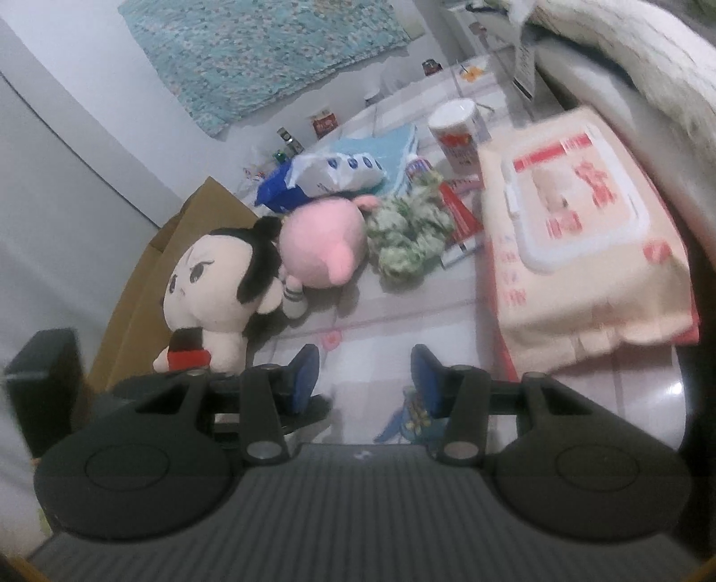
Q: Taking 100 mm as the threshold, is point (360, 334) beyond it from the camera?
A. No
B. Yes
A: B. Yes
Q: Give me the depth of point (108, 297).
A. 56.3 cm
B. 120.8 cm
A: B. 120.8 cm
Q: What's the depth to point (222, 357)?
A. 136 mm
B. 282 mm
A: B. 282 mm
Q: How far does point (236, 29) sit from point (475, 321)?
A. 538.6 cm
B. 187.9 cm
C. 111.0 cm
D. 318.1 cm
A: B. 187.9 cm
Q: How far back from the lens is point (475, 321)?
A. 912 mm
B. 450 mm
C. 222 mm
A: C. 222 mm
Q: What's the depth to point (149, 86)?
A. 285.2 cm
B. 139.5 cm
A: B. 139.5 cm
